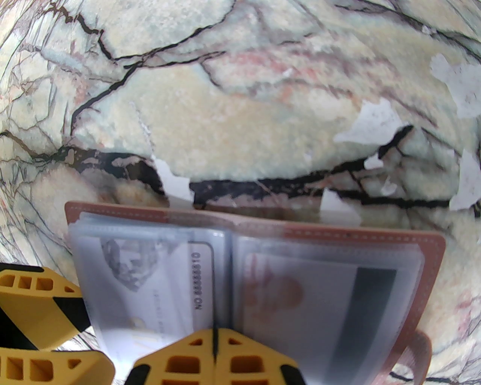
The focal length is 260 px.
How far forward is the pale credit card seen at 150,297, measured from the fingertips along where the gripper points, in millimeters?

6

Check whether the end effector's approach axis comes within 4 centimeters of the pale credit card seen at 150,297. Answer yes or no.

yes

